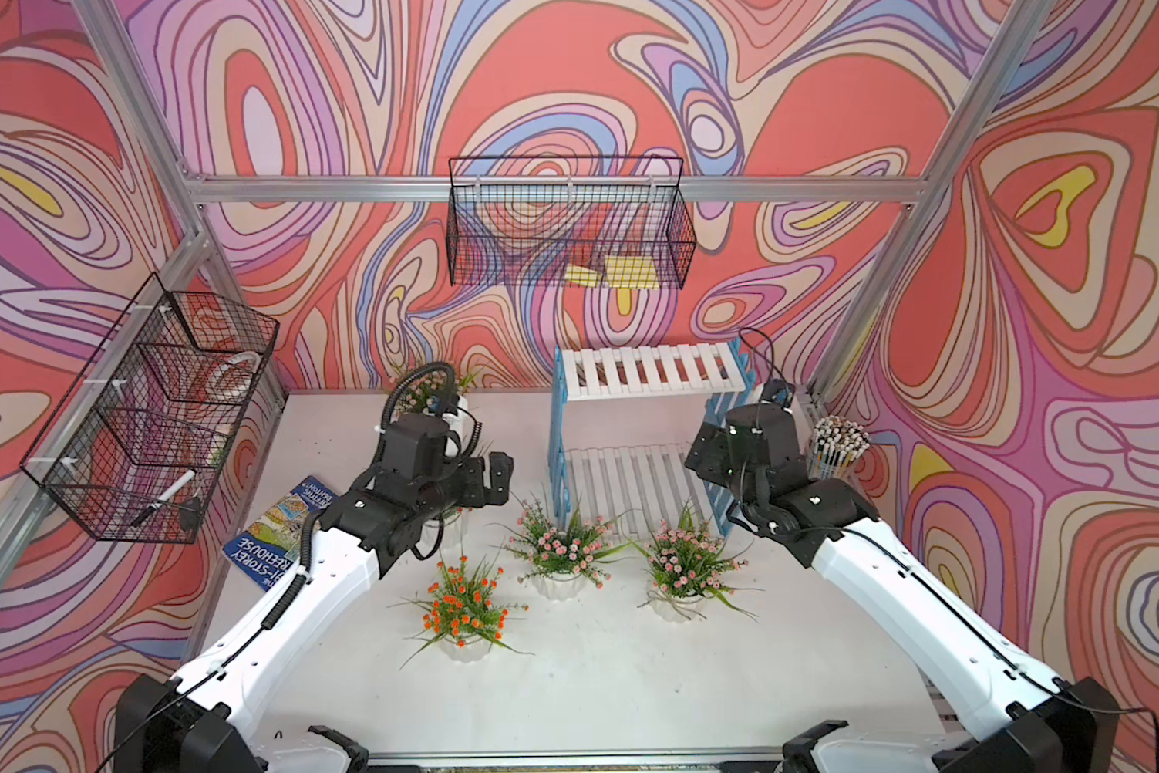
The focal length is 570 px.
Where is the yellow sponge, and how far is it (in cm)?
(619, 275), 85.0 cm
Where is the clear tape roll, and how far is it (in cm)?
(233, 372), 89.1 cm
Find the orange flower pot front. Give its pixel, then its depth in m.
(459, 617), 0.749 m
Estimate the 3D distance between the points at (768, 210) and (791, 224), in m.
0.054
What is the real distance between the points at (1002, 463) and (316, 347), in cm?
118.8
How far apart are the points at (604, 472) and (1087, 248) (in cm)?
71.3
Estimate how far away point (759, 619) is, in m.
0.752
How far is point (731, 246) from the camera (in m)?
1.022
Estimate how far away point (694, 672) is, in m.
0.855
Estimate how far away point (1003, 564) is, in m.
0.790
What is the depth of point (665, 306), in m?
1.124
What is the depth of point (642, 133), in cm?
88.3
